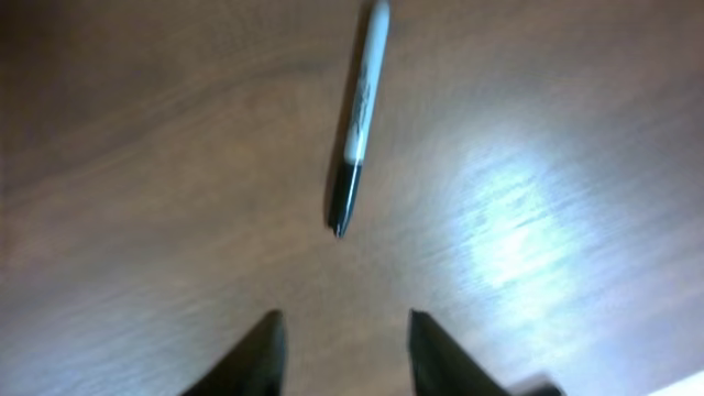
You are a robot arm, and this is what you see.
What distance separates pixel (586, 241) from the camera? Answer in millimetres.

262 mm

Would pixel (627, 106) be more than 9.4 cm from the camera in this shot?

yep

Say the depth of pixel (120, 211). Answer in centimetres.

21.5 cm

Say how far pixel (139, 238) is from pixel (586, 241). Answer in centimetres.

31.0 cm

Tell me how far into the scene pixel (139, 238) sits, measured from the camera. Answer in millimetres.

221 mm

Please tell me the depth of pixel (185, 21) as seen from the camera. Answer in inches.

7.4 in

